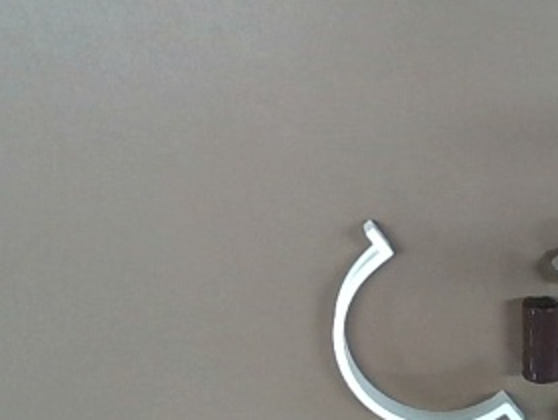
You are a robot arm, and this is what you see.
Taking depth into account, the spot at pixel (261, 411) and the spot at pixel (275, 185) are 184 mm apart.
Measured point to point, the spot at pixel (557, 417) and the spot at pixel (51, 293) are 411 mm apart.
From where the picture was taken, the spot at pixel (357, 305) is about 598 mm away.
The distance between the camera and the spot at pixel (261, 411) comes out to 625 mm.
